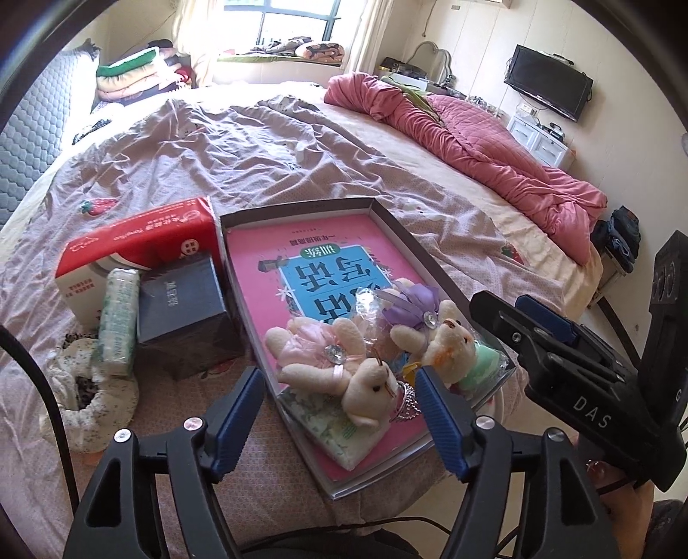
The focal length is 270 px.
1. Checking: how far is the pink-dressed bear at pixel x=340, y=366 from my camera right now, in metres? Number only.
0.176
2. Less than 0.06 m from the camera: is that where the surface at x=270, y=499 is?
no
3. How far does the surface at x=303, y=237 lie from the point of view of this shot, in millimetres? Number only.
320
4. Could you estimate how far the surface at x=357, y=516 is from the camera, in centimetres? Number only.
16.4
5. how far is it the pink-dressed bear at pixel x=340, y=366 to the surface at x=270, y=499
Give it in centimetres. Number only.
11.9
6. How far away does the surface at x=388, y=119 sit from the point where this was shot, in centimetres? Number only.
85.2
